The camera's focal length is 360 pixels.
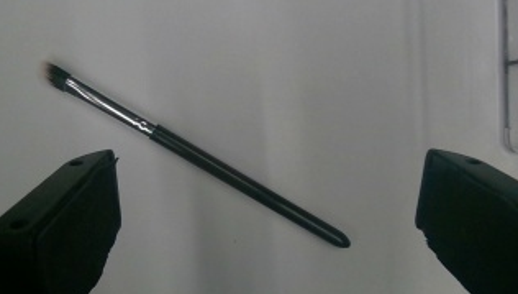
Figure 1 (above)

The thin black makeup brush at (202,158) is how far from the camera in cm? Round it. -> 16
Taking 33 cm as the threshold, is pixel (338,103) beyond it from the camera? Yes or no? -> No.
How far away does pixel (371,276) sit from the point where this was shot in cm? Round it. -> 18
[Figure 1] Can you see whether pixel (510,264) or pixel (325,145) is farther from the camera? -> pixel (325,145)
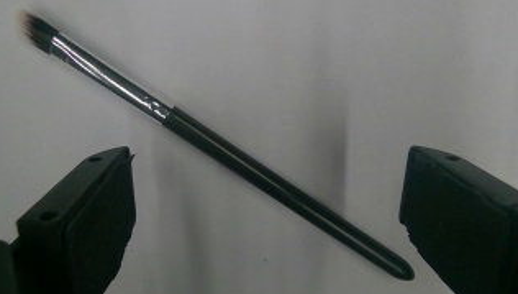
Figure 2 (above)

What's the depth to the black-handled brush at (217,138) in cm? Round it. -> 12
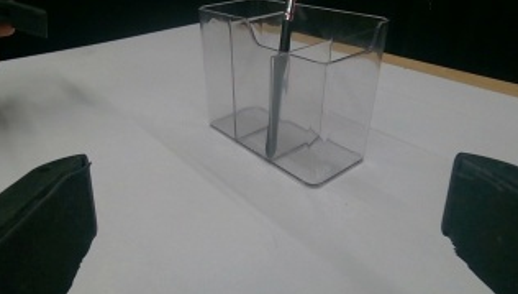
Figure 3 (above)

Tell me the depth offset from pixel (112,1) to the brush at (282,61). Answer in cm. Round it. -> -57
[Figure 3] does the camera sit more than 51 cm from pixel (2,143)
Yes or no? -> No.
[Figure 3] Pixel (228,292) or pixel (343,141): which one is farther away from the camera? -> pixel (343,141)
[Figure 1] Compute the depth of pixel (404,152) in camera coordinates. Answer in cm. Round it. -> 17
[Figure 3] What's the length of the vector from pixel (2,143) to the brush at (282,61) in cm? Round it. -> 25
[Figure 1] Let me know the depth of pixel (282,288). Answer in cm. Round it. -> 17
